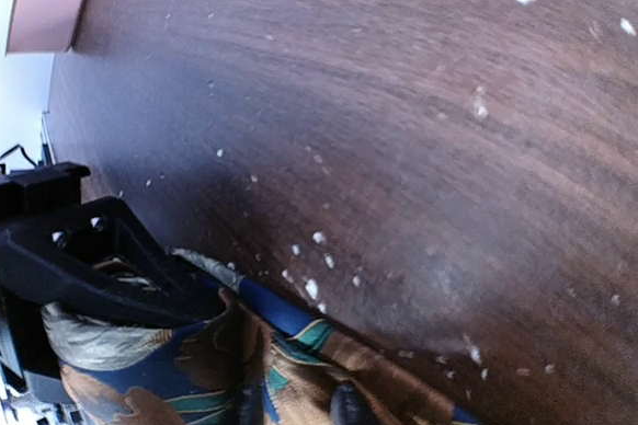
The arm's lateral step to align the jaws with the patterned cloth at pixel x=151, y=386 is 44 mm left.
